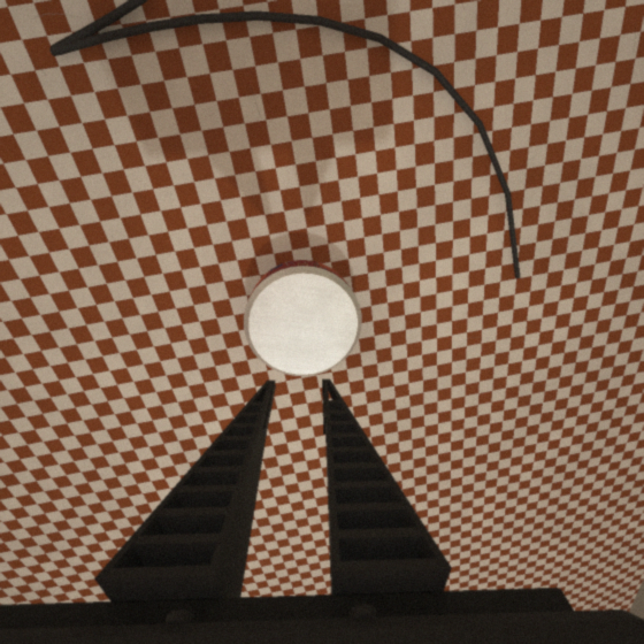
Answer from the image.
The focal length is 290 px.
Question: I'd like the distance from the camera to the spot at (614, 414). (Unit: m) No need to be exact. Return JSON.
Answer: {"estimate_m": 0.31}

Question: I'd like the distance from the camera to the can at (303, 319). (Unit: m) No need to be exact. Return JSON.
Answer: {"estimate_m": 0.20}

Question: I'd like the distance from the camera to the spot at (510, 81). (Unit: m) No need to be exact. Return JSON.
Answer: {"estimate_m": 0.19}

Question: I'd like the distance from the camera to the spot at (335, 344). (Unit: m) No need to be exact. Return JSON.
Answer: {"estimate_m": 0.21}

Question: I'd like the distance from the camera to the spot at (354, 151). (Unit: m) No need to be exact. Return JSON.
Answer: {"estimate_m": 0.20}

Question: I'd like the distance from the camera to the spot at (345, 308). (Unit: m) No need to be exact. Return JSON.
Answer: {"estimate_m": 0.20}

